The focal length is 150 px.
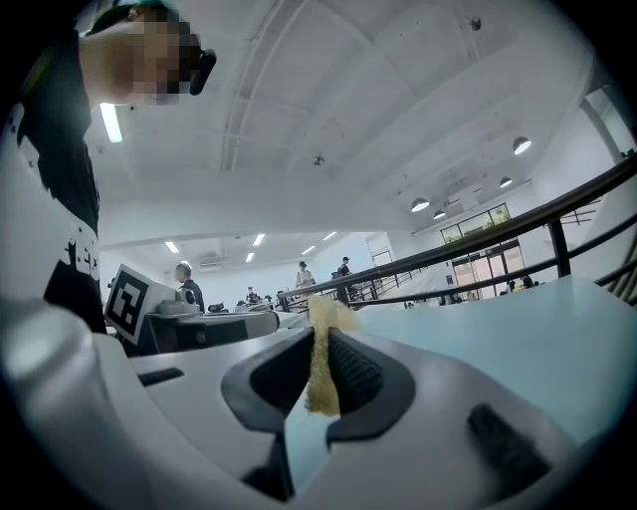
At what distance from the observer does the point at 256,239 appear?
14.893 feet

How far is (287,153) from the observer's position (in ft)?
8.902

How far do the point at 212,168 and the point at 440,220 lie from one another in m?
7.778

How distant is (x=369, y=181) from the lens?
14.569 ft

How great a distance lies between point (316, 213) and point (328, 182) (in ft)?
3.799

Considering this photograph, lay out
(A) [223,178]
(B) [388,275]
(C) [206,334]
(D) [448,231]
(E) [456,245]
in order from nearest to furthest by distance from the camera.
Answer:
(C) [206,334], (E) [456,245], (B) [388,275], (A) [223,178], (D) [448,231]

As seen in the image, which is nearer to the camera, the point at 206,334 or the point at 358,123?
the point at 206,334

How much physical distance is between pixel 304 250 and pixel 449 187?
6.523 m

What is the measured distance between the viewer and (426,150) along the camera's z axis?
3.197 m

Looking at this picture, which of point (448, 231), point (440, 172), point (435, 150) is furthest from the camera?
point (448, 231)

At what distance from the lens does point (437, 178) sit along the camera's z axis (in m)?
4.227

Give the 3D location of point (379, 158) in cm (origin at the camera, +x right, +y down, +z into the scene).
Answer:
(157.0, -254.3, 348.8)

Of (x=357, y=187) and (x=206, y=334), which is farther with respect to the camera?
(x=357, y=187)

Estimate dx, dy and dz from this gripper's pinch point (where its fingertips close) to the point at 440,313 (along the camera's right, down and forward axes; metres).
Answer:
(0.521, 0.205, 0.414)

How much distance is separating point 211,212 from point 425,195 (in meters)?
6.963

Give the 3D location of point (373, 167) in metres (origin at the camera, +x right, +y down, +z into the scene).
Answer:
(1.503, -2.454, 3.825)

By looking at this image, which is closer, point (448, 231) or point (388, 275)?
point (388, 275)

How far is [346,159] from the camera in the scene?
10.997 feet

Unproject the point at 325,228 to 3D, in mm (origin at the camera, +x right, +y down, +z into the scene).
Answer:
(114, -600, 3573)

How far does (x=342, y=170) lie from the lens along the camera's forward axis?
12.232 feet

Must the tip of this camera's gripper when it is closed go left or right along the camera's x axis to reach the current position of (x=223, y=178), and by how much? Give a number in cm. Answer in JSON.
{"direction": "left", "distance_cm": 179.3}

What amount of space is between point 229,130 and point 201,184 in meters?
1.027

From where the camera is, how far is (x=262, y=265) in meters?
6.113

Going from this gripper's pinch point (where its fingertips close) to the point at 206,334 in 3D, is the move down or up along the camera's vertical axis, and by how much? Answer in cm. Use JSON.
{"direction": "down", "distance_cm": 2.3}

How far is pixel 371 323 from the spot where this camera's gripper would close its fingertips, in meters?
0.727

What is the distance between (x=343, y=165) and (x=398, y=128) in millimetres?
1600

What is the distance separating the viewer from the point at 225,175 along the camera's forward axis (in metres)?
2.335
